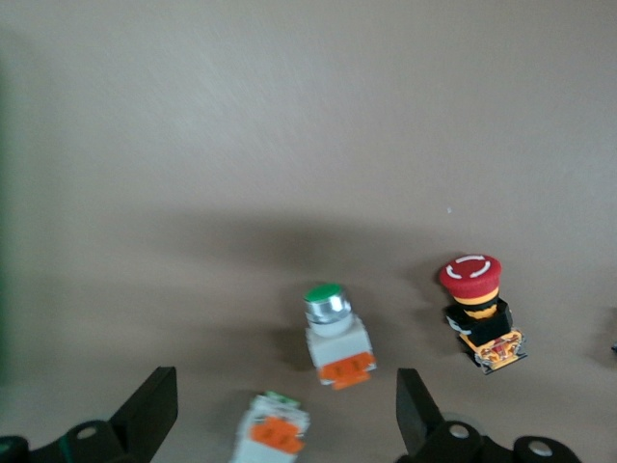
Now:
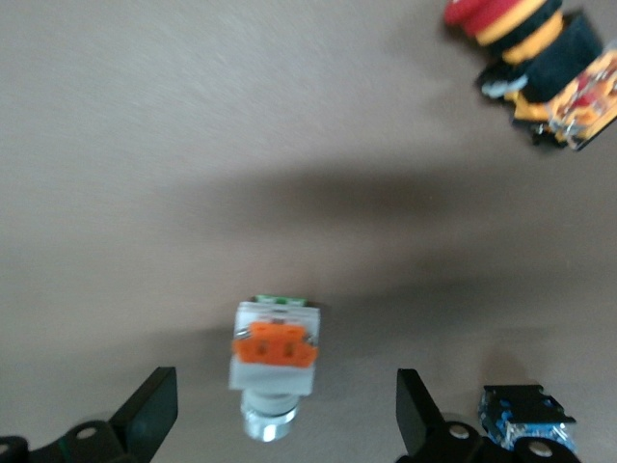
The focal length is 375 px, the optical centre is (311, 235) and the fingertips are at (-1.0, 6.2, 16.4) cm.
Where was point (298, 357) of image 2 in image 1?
[289, 445]
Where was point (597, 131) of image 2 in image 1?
[498, 367]
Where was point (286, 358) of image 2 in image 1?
[281, 444]
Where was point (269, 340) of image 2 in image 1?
[272, 429]
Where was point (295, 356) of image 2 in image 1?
[287, 444]
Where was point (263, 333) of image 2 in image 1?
[269, 424]
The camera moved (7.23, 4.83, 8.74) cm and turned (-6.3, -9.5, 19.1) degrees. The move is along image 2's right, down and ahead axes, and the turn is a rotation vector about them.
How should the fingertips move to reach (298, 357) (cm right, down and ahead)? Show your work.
Match in image 1: (289, 445)
Lens distortion: small
With the camera's turn undone = (289, 445) rotated by (6.3, 9.5, -19.1) degrees = (411, 383)
Disparity in x = 411 − 298 = 113 px
Pixels from centre = 411 − 311 = 100 px
Depth = (focal length × move right − pixels from centre × move ahead) / disparity = (375 × 7.23 − 100 × 8.74) / 113 = (2711.25 − 874) / 113 = 1837.25 / 113 = 16.3 cm
Right of the camera = (x − centre x) × depth / focal length = (298 − 311) × 16.3 / 375 = -0.6 cm
Down from the camera = (y − centre y) × depth / focal length = (357 − 235) × 16.3 / 375 = 5.3 cm
From the fingertips = (right, down, depth) − fingertips = (-0.6, 5.3, 16.3) − (-1.0, 6.2, 16.4) = (0.4, -0.9, -0.1) cm
If I closed now, would that point be between the fingertips? yes
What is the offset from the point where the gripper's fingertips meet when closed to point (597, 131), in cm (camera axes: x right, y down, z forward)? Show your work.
Match in image 1: (498, 367)
Lens distortion: small
With the camera's turn undone = (498, 367) rotated by (6.3, 9.5, -19.1) degrees = (607, 251)
Disparity in y = 251 − 131 = 120 px
Pixels from centre = 251 − 235 = 16 px
Depth = (focal length × move down − pixels from centre × move ahead) / disparity = (375 × 4.83 − 16 × 8.74) / 120 = (1811.25 − 139.84) / 120 = 1671.41 / 120 = 13.9 cm
Right of the camera = (x − centre x) × depth / focal length = (597 − 311) × 13.9 / 375 = 10.6 cm
Down from the camera = (y − centre y) × depth / focal length = (131 − 235) × 13.9 / 375 = -3.9 cm
From the fingertips = (right, down, depth) − fingertips = (10.6, -3.9, 13.9) − (-1.0, 6.2, 16.4) = (11.6, -10.1, -2.5) cm
If I closed now, would that point be between the fingertips? no
